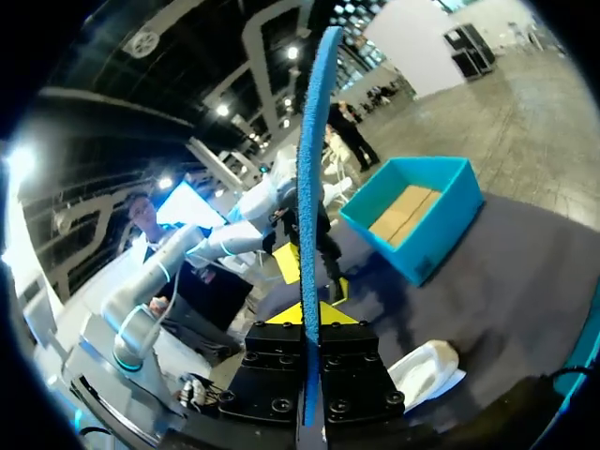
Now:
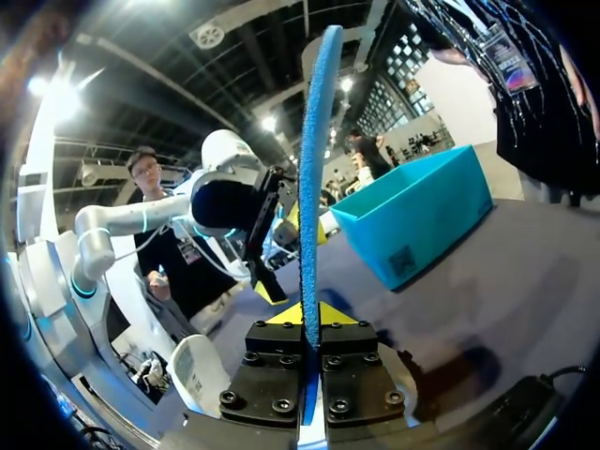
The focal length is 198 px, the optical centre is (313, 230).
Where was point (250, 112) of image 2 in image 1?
[201, 104]
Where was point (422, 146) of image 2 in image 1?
[382, 98]
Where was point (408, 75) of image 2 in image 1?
[354, 31]
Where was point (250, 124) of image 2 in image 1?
[203, 115]
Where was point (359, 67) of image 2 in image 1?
[302, 33]
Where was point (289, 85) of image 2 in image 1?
[234, 67]
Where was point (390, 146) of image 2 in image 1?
[349, 104]
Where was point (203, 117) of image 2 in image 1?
[156, 123]
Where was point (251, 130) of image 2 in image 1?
[206, 121]
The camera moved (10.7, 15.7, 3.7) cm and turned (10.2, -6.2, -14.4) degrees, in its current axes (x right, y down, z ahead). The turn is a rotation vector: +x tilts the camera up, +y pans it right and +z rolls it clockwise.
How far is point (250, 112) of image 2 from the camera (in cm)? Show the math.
Same point in image 1: (201, 104)
Lens distortion: too large to triangulate
Depth by eye: about 553.3 cm
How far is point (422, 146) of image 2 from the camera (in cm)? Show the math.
Same point in image 1: (382, 98)
Lens distortion: too large to triangulate
Depth by eye: about 588.9 cm
